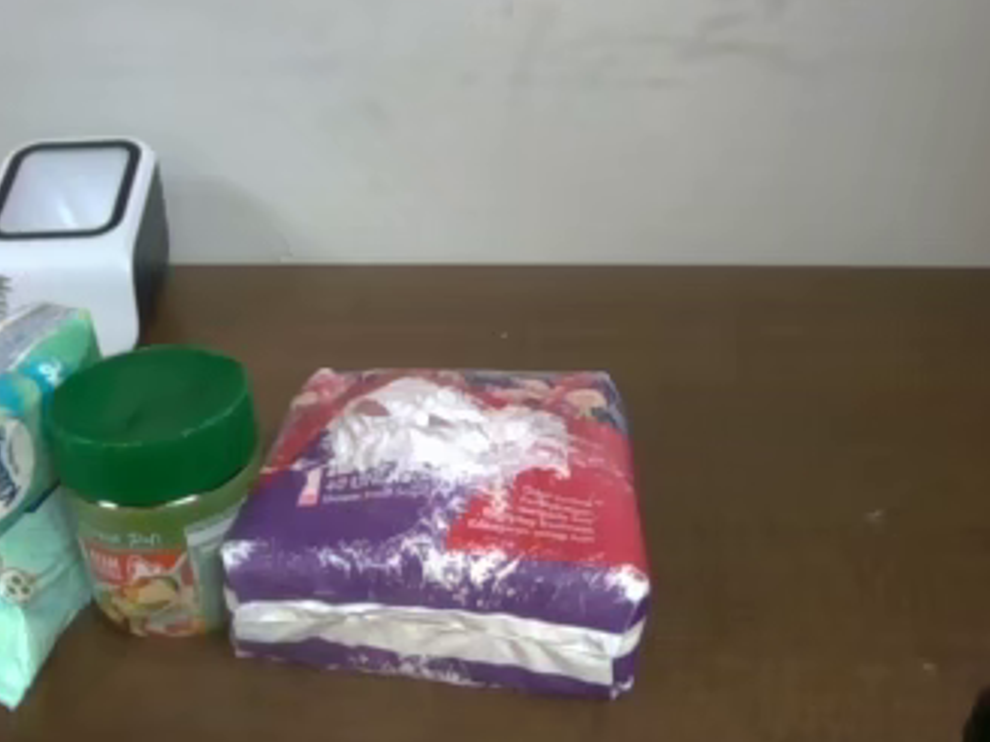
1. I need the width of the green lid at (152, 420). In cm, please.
6.3 centimetres or so.
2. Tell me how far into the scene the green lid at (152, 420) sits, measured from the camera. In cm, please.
That's 31.1 centimetres.
